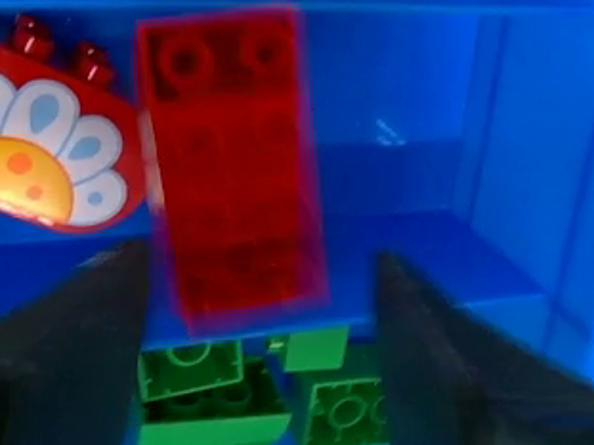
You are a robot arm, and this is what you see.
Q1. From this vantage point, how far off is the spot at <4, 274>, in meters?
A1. 0.204

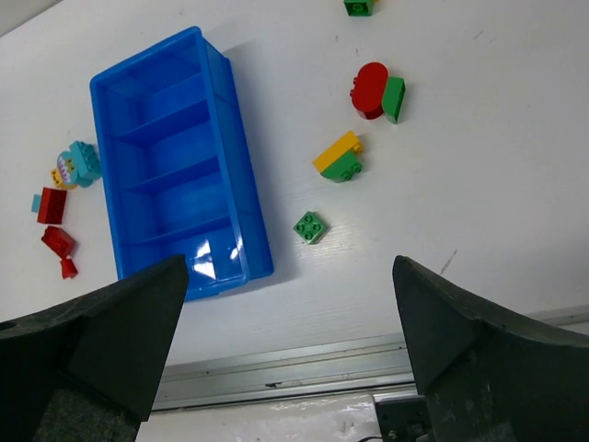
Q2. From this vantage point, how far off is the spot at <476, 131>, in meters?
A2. 0.429

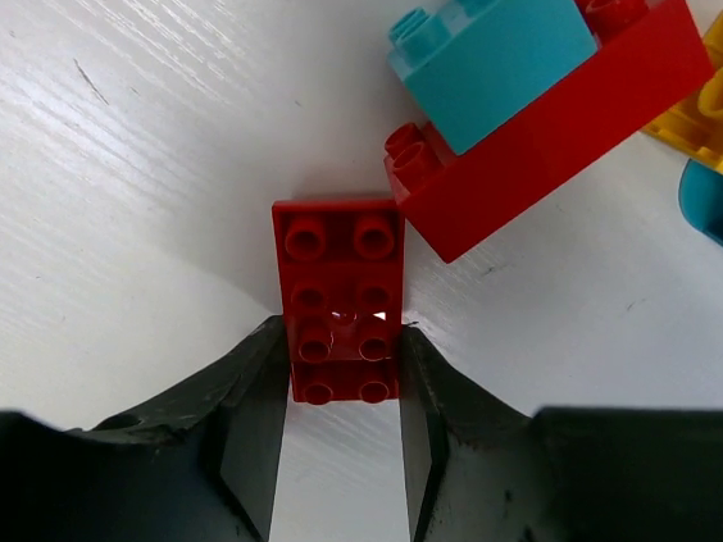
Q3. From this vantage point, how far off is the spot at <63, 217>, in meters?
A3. 0.136

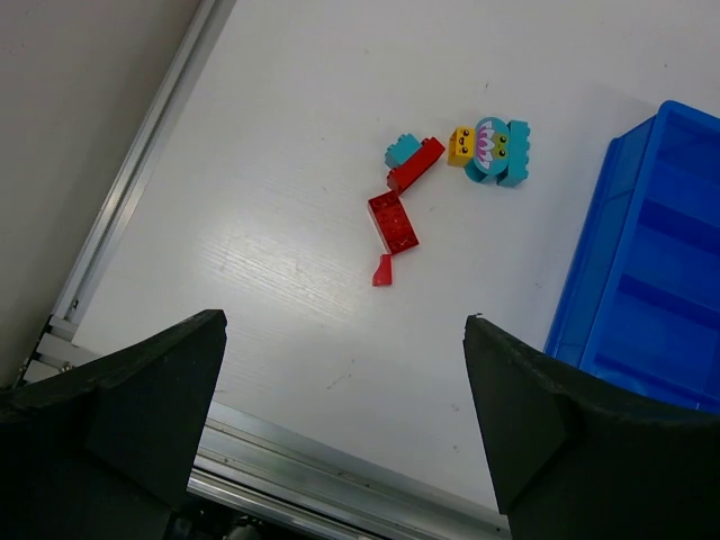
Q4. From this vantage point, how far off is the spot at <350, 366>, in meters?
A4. 0.459

